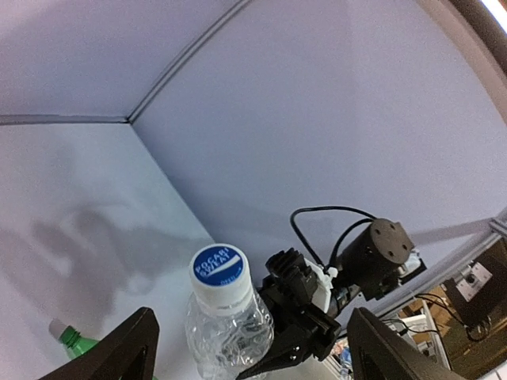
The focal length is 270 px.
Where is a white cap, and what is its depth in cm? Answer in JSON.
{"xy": [220, 279], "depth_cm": 11.8}
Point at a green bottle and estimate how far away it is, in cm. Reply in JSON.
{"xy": [76, 344], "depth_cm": 28.0}
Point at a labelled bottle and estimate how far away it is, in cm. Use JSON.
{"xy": [230, 321], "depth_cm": 13.1}
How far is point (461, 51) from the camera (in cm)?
54.8
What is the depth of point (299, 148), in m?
0.738
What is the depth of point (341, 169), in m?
0.715
